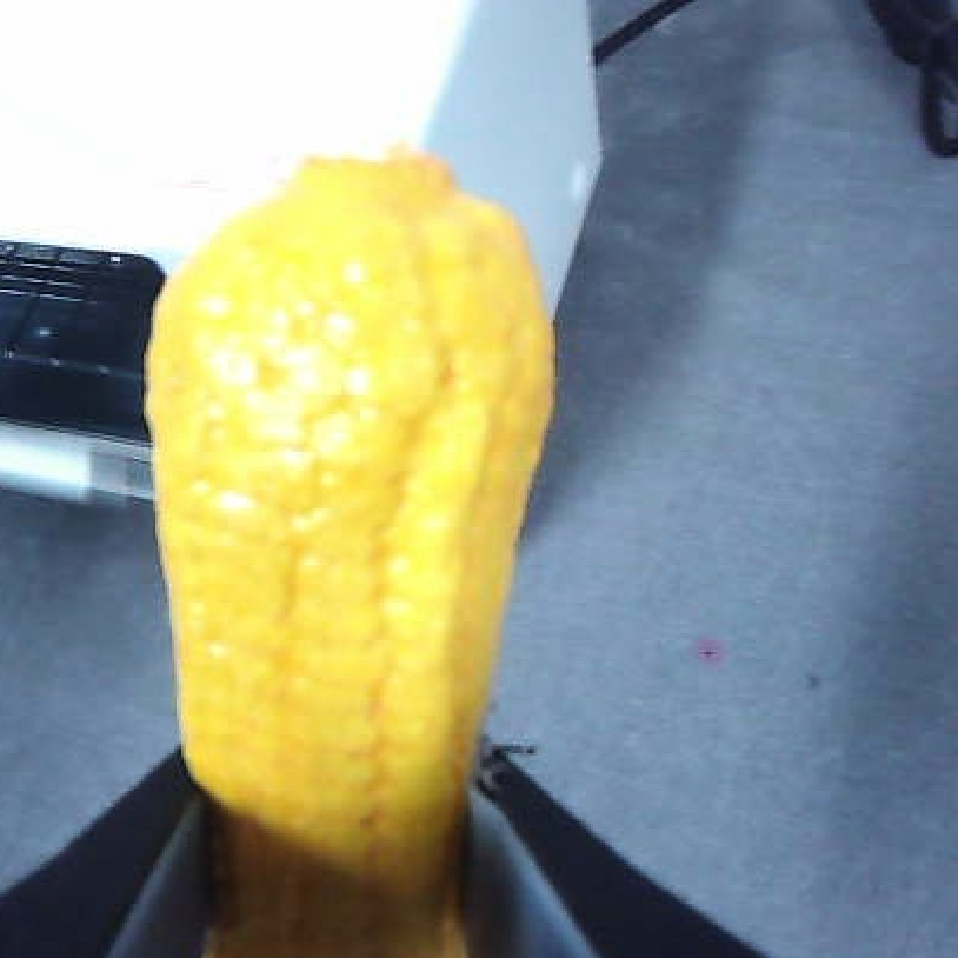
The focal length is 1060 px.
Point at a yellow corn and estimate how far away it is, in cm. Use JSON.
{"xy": [349, 469], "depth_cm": 9.2}
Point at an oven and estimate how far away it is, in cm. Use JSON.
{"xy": [276, 92], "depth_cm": 30.1}
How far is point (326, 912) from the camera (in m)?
0.113
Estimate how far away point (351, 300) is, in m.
0.089
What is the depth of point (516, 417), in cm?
9.7
